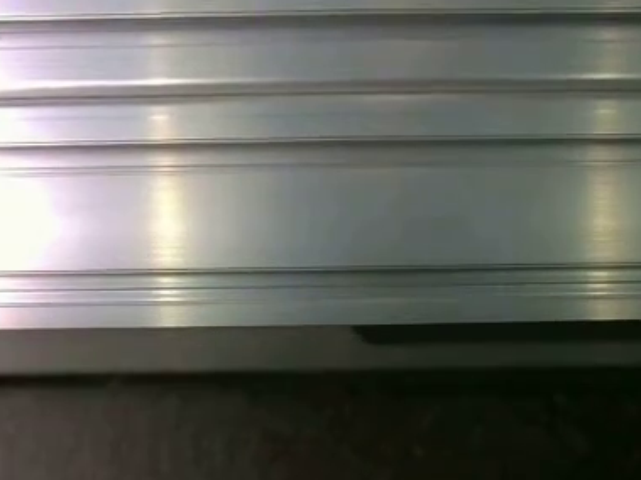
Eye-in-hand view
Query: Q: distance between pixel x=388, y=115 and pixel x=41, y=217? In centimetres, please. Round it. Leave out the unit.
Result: 13
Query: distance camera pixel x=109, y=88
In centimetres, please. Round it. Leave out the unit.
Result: 23
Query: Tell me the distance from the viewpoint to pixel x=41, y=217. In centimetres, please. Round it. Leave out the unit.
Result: 24
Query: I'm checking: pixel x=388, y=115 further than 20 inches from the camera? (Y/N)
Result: N.
